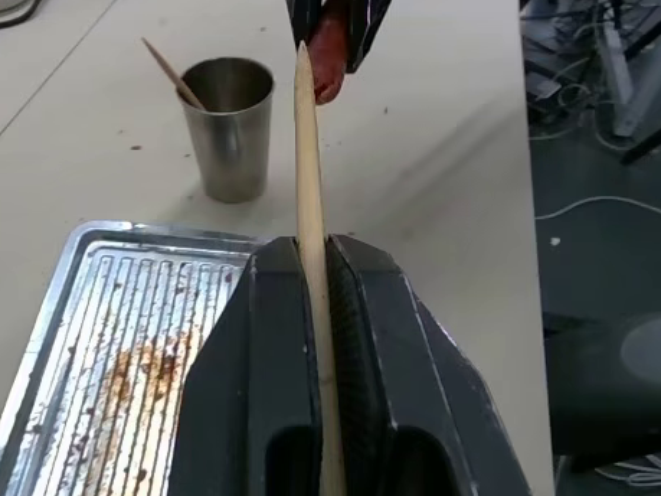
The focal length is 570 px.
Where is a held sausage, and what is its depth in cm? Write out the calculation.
Pixel: (330, 46)
Edges: (308, 45), (349, 47)
Span in pixels = sqrt((349 - 308)**2 + (47 - 45)**2) = 41 px
True span ~ 1.6 cm
Distance from the camera = focal length * true span / span in pixels = 570 * 1.6 / 41 = 22.2 cm
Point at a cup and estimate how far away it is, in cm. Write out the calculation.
Pixel: (231, 129)
Edges: (225, 58), (225, 202)
Span in pixels = 202 - 58 = 144 px
True span ~ 9.3 cm
Distance from the camera = focal length * true span / span in pixels = 570 * 9.3 / 144 = 36.8 cm
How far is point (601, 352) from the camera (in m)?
0.432
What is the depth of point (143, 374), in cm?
29.5
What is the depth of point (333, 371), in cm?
7.6
